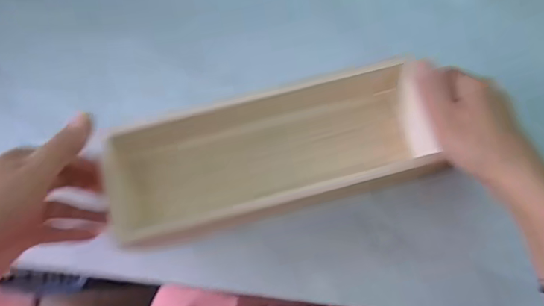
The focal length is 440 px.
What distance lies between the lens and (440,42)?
463 millimetres

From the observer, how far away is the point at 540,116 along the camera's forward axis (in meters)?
0.453

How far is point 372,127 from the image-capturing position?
390 millimetres

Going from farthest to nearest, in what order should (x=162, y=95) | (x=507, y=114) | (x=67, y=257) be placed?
1. (x=162, y=95)
2. (x=67, y=257)
3. (x=507, y=114)

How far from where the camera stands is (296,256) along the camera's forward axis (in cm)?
39.5

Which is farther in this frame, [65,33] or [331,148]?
[65,33]

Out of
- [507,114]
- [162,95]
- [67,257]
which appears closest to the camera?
[507,114]

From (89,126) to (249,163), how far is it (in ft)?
0.447

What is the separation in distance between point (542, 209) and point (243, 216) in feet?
0.760

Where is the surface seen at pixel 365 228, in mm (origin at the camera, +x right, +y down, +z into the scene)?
(86, 70, 405)

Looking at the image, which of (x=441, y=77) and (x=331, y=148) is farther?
(x=331, y=148)

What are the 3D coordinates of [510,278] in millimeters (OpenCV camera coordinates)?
(217, 114, 398)

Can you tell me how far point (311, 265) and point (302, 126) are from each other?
0.125m

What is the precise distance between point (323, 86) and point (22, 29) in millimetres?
323

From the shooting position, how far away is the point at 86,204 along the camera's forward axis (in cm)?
39.1

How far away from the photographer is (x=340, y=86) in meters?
0.391

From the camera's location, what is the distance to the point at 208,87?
45.0 centimetres

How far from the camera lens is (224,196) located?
0.391 meters

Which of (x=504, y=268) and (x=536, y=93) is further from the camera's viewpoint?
(x=536, y=93)

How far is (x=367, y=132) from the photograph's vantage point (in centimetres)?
39.1

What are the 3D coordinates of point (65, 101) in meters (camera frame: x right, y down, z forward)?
(-0.211, -0.053, 0.450)

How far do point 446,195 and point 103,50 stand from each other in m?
0.375

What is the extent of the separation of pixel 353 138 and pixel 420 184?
0.081 m
